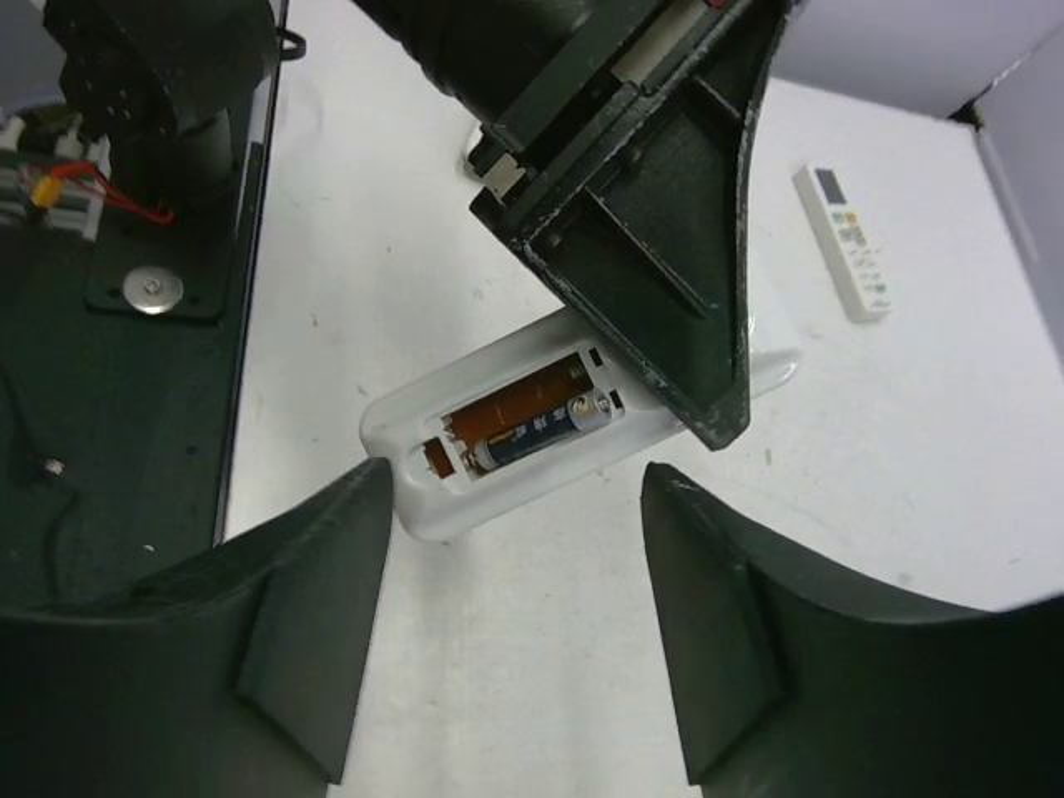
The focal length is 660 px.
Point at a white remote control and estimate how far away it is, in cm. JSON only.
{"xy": [858, 278], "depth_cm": 53.7}
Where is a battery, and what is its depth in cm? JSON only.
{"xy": [586, 414], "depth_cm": 18.8}
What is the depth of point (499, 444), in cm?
19.2
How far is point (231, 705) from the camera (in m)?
0.071
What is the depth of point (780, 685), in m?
0.072
